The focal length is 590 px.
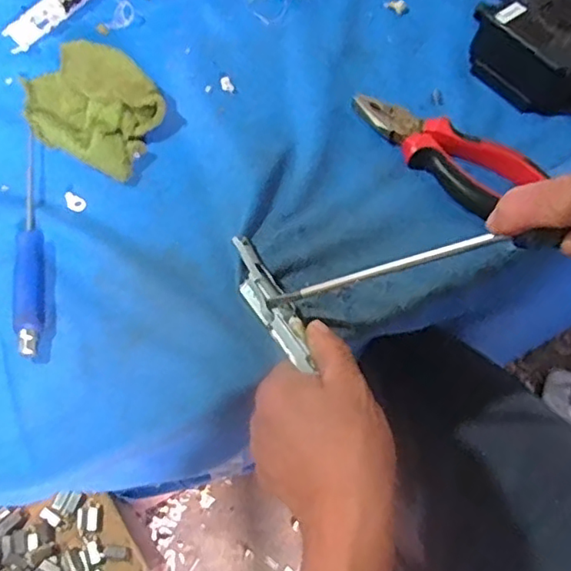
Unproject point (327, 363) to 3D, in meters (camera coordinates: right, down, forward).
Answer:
(0.023, 0.046, 0.346)

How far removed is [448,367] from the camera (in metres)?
0.59

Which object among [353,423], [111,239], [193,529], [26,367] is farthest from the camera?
[193,529]

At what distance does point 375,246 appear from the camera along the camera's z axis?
0.42 metres

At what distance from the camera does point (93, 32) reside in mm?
512

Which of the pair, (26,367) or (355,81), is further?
(355,81)

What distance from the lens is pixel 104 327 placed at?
371mm

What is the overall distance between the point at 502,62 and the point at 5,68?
1.316 feet

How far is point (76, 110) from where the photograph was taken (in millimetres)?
462

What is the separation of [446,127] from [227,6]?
8.97 inches

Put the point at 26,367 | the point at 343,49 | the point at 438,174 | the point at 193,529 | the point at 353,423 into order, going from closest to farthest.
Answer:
the point at 353,423
the point at 26,367
the point at 438,174
the point at 343,49
the point at 193,529

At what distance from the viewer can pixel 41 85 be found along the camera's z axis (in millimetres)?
479

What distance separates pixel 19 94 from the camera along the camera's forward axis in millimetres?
462

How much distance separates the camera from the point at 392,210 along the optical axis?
0.43 m

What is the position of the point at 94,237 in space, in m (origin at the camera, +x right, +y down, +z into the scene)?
(-0.133, -0.033, 0.401)

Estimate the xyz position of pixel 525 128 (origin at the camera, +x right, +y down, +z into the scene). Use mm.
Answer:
(177, -117, 477)

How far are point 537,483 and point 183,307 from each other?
0.30 meters

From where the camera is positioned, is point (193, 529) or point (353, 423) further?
point (193, 529)

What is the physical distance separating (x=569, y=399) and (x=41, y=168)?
915mm

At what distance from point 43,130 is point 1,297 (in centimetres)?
14.5

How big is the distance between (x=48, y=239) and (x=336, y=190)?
0.21 meters

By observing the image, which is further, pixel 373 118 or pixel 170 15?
pixel 170 15

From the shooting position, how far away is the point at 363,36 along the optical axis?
1.706 ft
